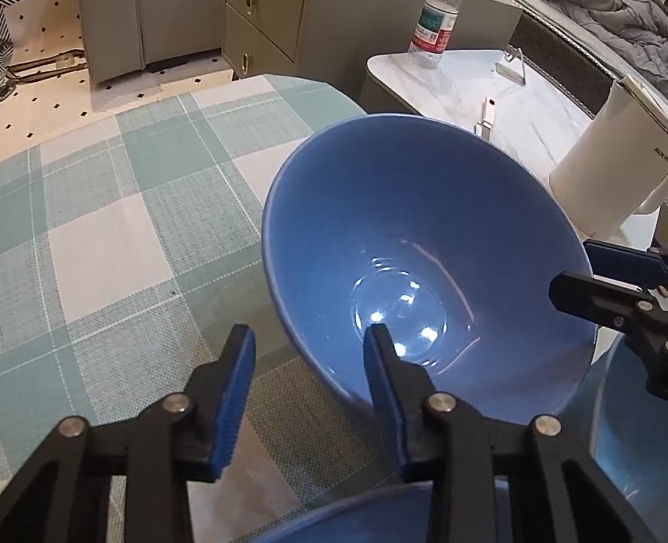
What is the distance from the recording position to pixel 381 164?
0.629ft

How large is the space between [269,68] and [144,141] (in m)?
0.539

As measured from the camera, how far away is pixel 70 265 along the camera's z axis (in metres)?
0.185

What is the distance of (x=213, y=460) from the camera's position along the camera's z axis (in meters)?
0.068

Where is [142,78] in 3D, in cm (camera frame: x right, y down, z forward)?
(-62.9, -62.7, 93.8)

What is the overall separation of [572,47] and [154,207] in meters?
1.416

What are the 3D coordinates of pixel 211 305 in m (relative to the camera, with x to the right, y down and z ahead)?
(-0.069, 0.020, 0.197)

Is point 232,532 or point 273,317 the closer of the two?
point 232,532

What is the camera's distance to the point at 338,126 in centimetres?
16.6

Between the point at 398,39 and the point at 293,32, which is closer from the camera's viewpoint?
the point at 293,32

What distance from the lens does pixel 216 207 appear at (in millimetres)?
229

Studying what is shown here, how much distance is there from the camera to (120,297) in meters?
0.185

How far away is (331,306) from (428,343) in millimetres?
62

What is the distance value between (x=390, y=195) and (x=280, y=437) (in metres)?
0.146

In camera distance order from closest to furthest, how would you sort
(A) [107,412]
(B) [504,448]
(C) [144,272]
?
(B) [504,448]
(A) [107,412]
(C) [144,272]

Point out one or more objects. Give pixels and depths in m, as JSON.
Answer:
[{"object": "checked counter", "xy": [49, 232], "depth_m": 0.190}, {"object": "large blue bowl", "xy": [425, 262], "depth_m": 0.214}]

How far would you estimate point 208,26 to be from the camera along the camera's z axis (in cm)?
89.9

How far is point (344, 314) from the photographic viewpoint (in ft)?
0.618
